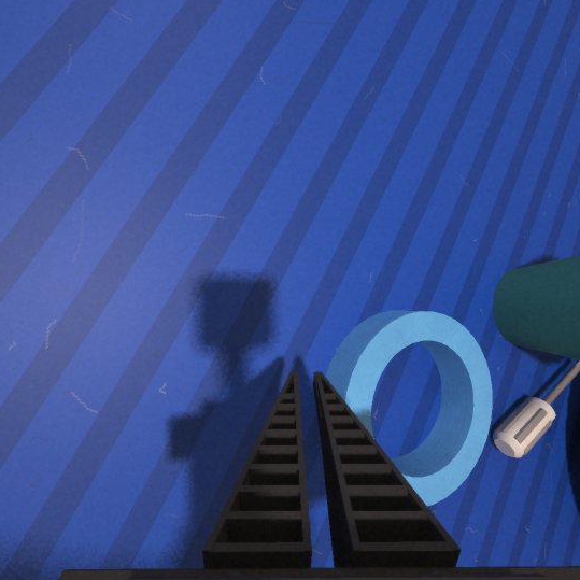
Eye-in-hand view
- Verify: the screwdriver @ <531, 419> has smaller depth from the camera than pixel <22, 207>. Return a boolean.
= False
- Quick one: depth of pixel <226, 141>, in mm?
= 170
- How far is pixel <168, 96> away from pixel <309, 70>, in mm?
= 84
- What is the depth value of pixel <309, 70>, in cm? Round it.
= 19
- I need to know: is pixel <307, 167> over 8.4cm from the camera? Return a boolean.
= True
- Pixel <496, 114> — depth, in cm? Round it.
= 25
